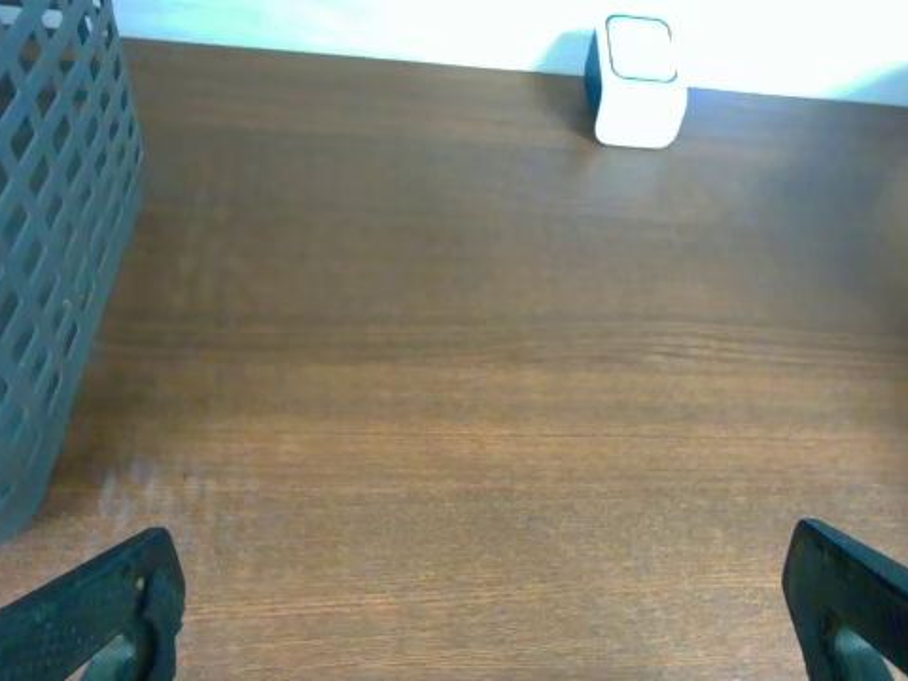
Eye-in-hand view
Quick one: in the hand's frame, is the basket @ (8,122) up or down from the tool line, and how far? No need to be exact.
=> up by 4 cm
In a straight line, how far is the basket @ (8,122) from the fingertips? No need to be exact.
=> 31 cm
